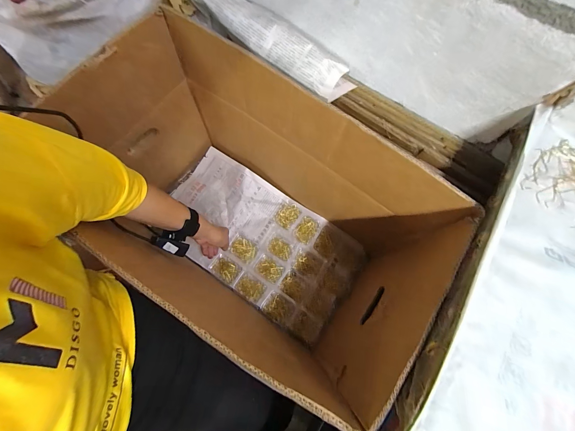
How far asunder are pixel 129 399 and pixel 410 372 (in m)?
0.394

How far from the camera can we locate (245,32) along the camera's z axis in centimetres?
45.1

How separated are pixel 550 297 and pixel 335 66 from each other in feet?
1.457

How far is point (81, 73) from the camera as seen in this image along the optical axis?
374mm

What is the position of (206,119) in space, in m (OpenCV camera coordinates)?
(-0.207, -0.247, 0.673)

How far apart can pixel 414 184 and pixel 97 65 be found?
50.6cm

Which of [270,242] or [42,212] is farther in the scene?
[270,242]

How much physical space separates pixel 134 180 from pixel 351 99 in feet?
1.303

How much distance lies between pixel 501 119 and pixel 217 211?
25.41 inches

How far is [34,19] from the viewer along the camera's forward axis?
1.216ft

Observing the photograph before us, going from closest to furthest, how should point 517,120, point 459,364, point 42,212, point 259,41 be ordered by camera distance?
point 42,212
point 459,364
point 517,120
point 259,41

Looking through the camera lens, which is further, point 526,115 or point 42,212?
point 526,115

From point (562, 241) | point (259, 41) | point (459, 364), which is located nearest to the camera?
point (459, 364)

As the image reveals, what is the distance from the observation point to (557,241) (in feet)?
1.050

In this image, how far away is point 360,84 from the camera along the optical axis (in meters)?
0.491

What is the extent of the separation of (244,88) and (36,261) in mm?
394

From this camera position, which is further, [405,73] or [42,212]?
[405,73]

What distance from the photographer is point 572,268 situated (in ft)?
1.012

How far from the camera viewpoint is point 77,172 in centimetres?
27.8

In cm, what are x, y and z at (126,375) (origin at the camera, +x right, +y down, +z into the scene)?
(-23.3, 23.1, 37.9)

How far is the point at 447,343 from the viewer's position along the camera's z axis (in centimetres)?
28.2

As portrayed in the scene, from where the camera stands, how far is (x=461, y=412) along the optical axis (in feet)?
0.855

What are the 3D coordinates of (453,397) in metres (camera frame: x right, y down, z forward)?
(0.168, 0.184, 0.264)
